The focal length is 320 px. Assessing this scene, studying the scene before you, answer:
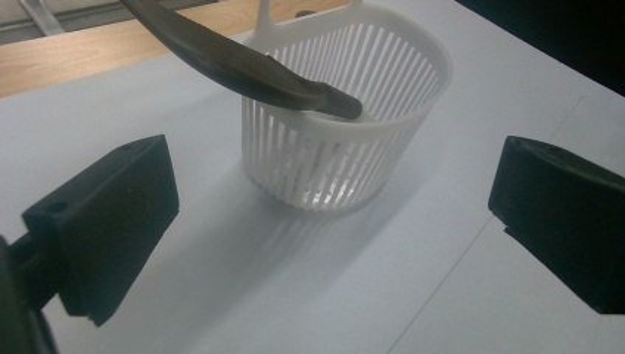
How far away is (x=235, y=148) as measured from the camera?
247 millimetres

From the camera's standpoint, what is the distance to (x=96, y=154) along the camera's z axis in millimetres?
218

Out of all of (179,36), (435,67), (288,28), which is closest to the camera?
(179,36)

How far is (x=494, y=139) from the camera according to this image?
12.58 inches

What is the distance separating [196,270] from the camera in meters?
0.186

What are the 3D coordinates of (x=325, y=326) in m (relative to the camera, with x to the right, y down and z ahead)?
(0.007, 0.085, 0.182)

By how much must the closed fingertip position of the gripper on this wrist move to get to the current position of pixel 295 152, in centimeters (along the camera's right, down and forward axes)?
(-1.4, -0.8, 6.3)

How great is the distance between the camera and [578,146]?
34.2 cm

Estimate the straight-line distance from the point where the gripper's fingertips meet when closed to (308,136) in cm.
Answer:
5.1

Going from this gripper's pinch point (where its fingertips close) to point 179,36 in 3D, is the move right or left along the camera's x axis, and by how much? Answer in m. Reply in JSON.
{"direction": "left", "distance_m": 0.043}

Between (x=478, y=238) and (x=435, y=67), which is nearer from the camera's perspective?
(x=435, y=67)

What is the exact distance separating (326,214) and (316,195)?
0.030 meters

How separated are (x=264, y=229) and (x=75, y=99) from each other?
18.0 centimetres

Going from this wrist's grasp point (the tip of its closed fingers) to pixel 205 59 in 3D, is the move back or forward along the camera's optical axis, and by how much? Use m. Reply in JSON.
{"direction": "back", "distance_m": 0.018}

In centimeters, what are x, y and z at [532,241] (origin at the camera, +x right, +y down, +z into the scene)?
(5.4, 1.6, 7.7)

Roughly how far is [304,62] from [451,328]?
19.5cm

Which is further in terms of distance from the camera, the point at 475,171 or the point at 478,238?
the point at 475,171

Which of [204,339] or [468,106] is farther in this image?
[468,106]

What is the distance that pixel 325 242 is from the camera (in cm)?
21.4

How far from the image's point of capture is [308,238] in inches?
8.40

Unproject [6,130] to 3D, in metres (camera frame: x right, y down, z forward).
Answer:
(-0.207, -0.032, 0.215)

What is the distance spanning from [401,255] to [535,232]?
149 mm

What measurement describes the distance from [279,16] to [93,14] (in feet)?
4.394

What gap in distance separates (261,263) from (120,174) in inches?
5.61

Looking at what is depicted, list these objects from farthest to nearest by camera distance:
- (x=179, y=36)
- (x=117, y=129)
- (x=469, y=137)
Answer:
(x=469, y=137)
(x=117, y=129)
(x=179, y=36)

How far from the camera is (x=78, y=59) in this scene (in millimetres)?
298

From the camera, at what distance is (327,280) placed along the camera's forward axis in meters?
0.198
